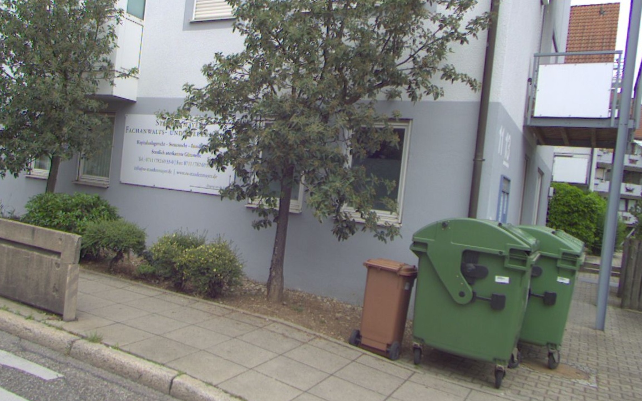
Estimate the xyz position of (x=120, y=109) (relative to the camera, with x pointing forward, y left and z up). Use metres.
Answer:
(9.65, 3.66, 1.60)

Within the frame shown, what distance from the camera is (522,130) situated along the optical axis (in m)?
9.08

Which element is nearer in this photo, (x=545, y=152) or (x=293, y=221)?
(x=293, y=221)

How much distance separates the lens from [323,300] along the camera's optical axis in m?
7.52

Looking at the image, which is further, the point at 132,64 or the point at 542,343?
the point at 132,64

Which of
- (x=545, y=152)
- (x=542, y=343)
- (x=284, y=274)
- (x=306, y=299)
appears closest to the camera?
(x=542, y=343)

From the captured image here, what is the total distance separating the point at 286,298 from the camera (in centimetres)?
743

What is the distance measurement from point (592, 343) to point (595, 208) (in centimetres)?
1494

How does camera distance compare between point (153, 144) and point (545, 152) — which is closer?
point (153, 144)

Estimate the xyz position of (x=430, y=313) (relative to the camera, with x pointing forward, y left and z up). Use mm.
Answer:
(5258, -1008, -1010)

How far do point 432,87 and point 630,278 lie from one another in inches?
273

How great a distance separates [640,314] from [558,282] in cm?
562

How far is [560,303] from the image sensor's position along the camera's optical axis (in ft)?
19.9

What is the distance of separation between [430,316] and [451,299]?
26 cm

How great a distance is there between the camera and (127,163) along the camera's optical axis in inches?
376

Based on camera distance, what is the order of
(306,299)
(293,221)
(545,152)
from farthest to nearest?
(545,152)
(293,221)
(306,299)

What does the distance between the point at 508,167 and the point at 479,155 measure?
4.32 feet

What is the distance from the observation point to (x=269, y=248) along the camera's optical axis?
8209mm

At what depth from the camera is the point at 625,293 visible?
1245 centimetres

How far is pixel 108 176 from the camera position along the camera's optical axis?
10277 millimetres

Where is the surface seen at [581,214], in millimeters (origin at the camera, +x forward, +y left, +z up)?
(21393, -9485, -519)

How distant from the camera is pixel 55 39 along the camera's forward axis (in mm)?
8049

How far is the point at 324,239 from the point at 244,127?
2015mm
